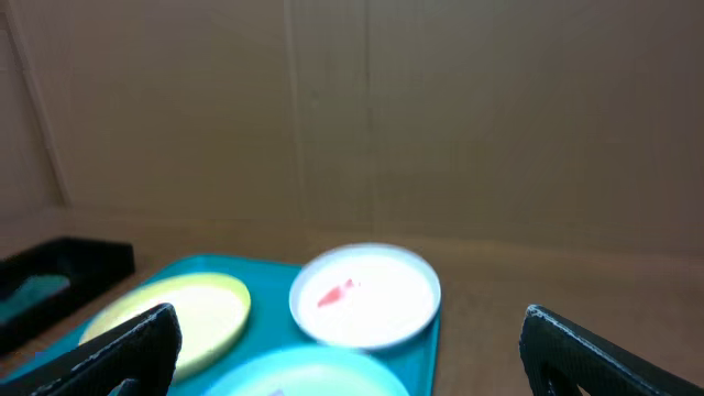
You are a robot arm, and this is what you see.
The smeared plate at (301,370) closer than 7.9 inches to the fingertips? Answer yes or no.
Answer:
No.
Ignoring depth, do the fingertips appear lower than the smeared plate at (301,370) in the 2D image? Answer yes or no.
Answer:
No.
